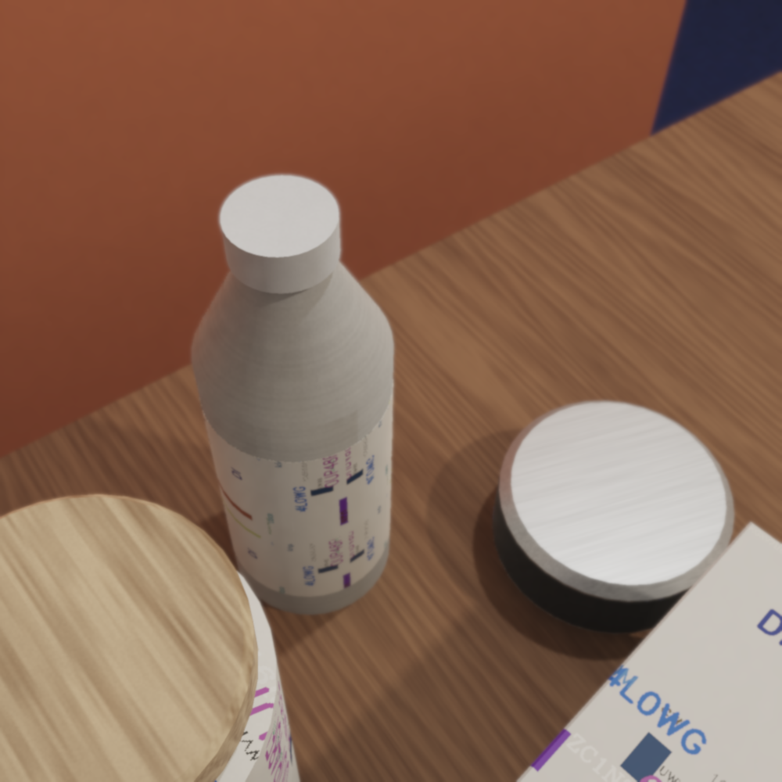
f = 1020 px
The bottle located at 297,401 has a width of 6 cm.
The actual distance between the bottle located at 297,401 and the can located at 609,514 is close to 14 cm.
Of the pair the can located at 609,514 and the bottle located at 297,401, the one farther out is the can.
